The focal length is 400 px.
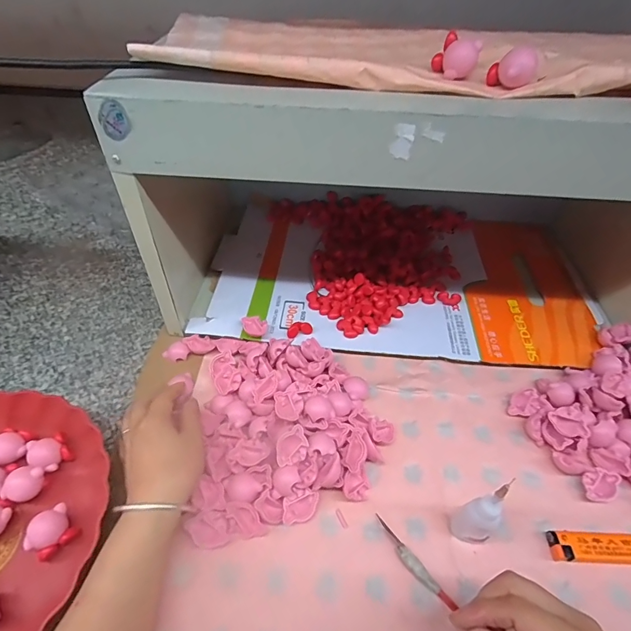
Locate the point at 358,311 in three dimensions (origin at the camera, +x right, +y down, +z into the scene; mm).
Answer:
(54, -5, 498)

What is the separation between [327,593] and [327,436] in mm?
124

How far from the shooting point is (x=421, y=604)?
316 millimetres

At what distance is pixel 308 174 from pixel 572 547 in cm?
38.8

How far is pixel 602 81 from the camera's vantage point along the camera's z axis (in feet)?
1.022

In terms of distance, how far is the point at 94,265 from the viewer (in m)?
0.585

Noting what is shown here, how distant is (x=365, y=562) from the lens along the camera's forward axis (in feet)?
1.097

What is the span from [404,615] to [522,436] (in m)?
0.208

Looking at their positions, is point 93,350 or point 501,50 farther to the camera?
point 93,350

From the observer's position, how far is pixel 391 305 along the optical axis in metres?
0.513

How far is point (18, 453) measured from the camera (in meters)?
0.376

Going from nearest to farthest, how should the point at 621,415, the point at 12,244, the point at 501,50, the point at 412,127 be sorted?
the point at 412,127 < the point at 501,50 < the point at 621,415 < the point at 12,244

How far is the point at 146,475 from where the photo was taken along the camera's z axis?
0.318m

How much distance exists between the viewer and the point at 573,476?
0.385m

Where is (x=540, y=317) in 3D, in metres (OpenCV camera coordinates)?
(0.293, 0.002, 0.514)

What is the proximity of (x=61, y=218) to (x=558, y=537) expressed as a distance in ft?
2.585

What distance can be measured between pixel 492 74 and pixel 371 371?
0.310 metres

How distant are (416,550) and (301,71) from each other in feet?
1.335

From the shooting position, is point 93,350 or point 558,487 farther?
point 93,350

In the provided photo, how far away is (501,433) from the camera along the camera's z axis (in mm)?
416

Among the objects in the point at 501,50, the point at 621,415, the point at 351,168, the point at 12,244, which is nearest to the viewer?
the point at 351,168

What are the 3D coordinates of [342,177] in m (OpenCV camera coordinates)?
(0.023, -0.117, 0.336)

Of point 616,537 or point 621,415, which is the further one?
point 621,415
